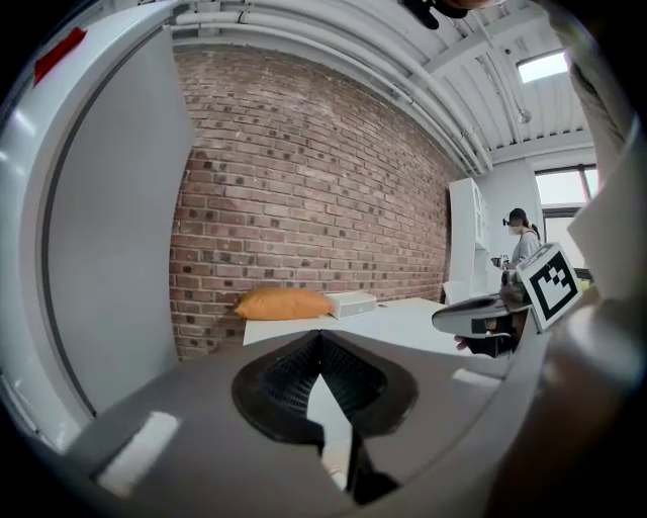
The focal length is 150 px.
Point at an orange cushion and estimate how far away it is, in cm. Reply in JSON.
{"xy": [264, 303], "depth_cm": 52.3}
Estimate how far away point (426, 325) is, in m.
0.610
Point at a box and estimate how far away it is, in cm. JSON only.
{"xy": [349, 305], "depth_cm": 66.3}
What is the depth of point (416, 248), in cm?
114.4
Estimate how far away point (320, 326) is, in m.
0.569
